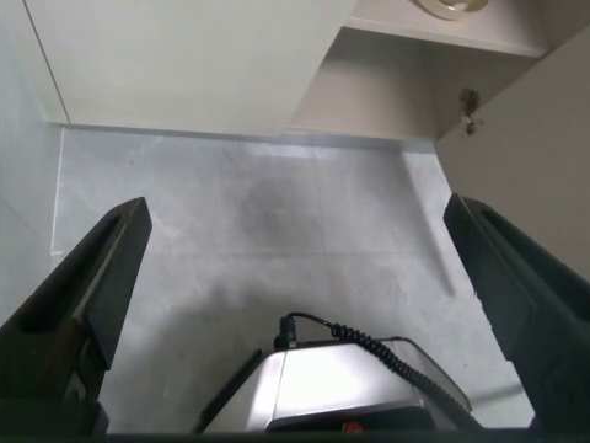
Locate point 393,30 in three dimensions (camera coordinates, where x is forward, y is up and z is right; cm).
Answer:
(56.7, 26.5, 13.6)

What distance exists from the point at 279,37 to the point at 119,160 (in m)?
0.424

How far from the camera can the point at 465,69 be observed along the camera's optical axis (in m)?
0.848

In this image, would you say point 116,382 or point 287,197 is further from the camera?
point 287,197

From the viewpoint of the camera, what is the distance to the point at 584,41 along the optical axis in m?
0.621

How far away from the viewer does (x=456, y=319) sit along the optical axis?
930 millimetres

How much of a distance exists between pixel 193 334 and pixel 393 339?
36.2cm

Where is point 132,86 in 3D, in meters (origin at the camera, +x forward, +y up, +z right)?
(0.601, 0.206, -0.250)

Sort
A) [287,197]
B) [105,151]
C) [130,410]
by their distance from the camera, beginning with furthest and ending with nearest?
[287,197]
[105,151]
[130,410]

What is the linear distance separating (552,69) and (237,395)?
695 millimetres

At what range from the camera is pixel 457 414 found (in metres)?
0.591

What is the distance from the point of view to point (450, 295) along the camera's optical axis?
37.14 inches

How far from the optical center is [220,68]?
591 mm

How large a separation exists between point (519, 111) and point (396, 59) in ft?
1.042

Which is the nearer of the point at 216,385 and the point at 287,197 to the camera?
the point at 216,385

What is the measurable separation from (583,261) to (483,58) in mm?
414

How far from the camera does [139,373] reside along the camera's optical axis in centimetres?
68.2

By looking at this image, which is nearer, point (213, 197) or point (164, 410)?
point (164, 410)

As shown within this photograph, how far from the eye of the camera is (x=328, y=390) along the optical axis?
1.775 ft

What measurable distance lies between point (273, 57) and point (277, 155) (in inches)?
13.29

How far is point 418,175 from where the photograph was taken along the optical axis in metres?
1.025

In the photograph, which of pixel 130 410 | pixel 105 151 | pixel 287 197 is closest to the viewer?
pixel 130 410

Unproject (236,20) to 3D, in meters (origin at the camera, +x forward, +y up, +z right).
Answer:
(0.508, 0.256, -0.075)
